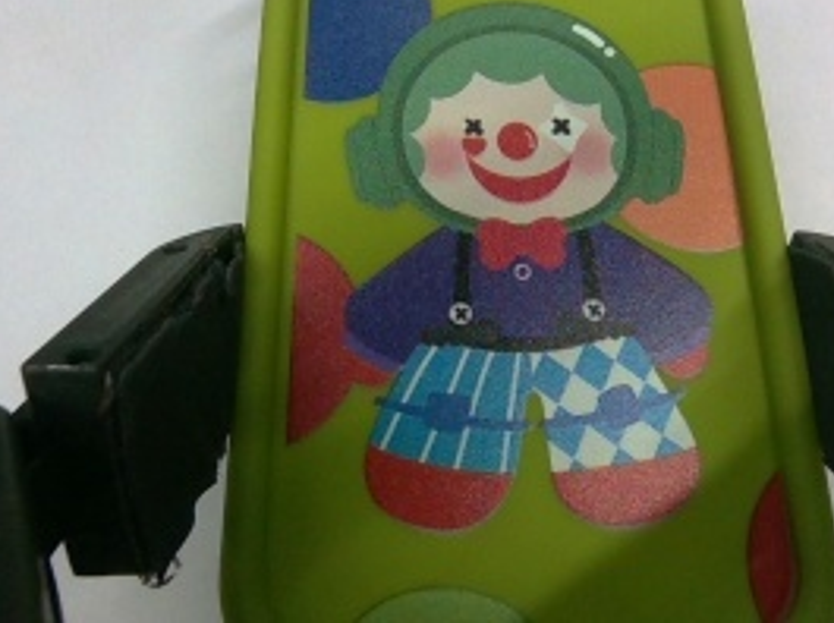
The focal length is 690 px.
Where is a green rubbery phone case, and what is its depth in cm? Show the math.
Location: (527, 454)
Edge pixels: (250, 245), (782, 245)
Size in pixels = 782 - 250 = 532 px
Actual size ≈ 6.7 cm
Depth = focal length * actual size / size in pixels = 690 * 6.7 / 532 = 8.7 cm
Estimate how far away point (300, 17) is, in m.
0.097
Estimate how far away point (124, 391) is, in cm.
6.2
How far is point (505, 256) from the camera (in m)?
0.086
